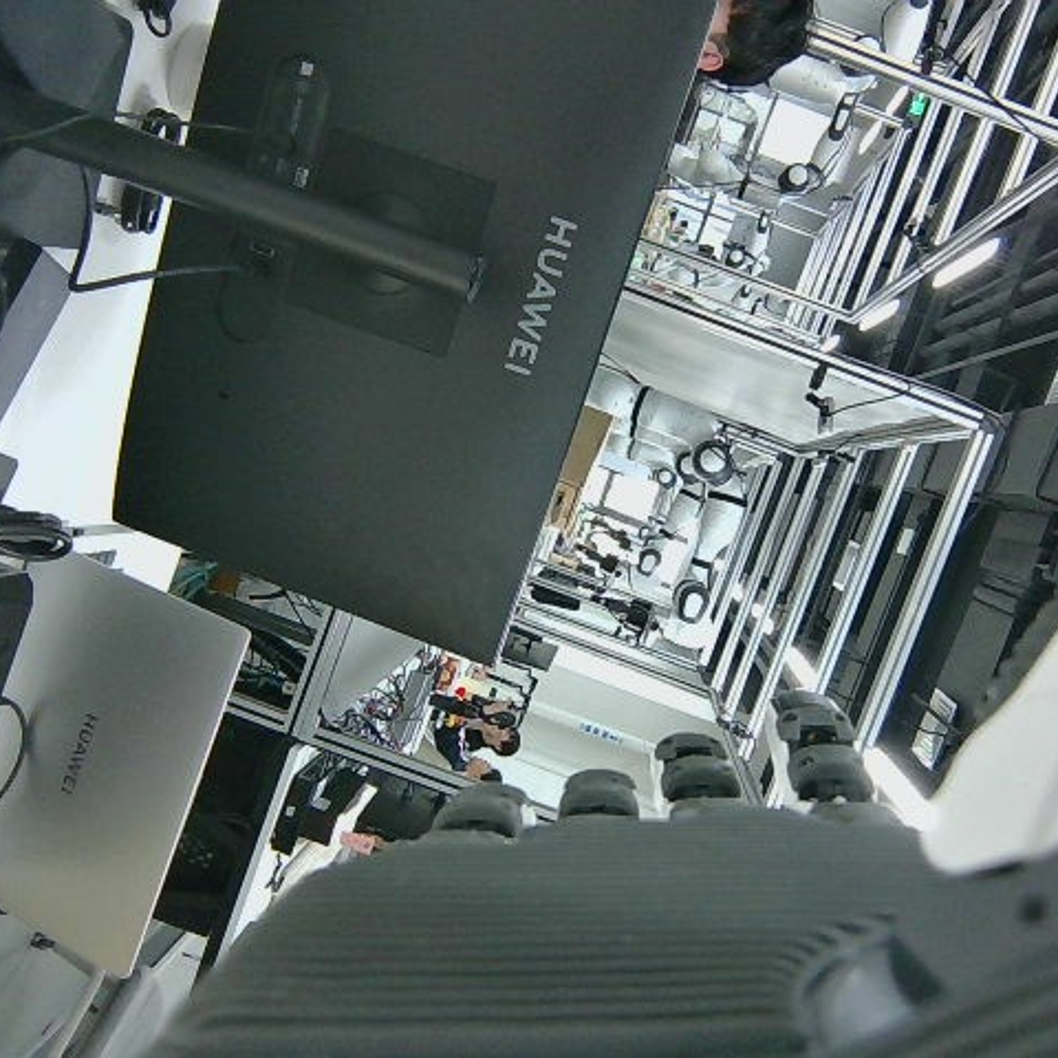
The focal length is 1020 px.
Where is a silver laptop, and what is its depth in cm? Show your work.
Location: (124, 673)
Endpoints: (28, 922), (146, 588)
Span in pixels = sqrt((146 - 28)^2 + (922 - 588)^2) = 354 px
Actual span ≈ 30.3 cm
Distance = focal length * actual span / span in pixels = 1020 * 30.3 / 354 = 87.3 cm
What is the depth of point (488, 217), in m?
0.679
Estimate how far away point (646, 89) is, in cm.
65.7
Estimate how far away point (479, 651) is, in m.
0.754
